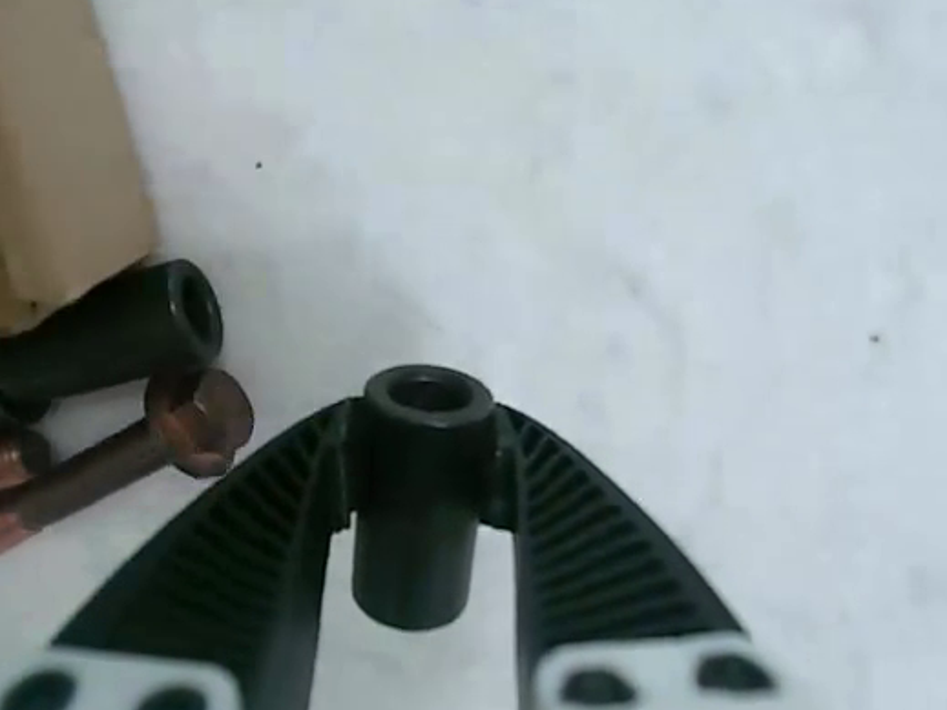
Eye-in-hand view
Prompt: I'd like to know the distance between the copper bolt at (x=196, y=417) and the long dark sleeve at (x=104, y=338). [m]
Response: roughly 0.019 m

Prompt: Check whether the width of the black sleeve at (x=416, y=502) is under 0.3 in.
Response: no

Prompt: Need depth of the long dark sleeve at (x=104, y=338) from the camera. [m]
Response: roughly 0.130 m

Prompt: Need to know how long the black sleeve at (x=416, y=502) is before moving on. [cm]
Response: roughly 4.0 cm

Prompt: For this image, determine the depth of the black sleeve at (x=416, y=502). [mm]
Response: roughly 117 mm

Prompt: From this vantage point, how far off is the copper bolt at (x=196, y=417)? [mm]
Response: roughly 136 mm

